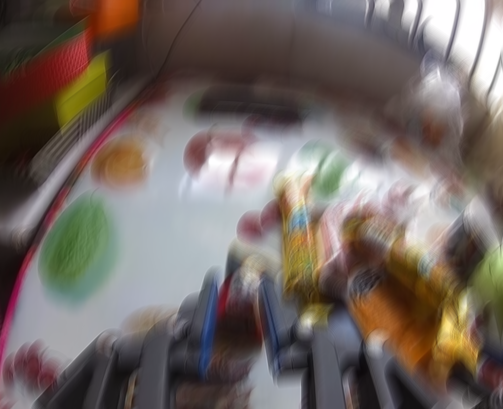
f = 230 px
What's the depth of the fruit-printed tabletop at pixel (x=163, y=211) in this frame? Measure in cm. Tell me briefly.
Maybe 19.2cm.
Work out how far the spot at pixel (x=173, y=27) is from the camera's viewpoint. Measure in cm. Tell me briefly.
Looks like 38.4cm.
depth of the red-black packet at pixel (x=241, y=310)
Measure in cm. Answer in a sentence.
It's roughly 11.8cm from the lens.
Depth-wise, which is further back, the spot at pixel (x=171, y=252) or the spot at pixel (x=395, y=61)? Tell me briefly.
Probably the spot at pixel (x=395, y=61).
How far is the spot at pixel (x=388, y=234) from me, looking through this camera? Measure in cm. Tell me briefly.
Roughly 16.0cm from the viewpoint.
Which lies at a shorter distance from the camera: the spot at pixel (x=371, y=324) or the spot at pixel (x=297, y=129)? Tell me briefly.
The spot at pixel (x=371, y=324).
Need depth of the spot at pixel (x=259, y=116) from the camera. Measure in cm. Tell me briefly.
Looks like 32.6cm.
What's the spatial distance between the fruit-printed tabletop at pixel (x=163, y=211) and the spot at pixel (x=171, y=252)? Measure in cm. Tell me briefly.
Best guess: 4.3cm.
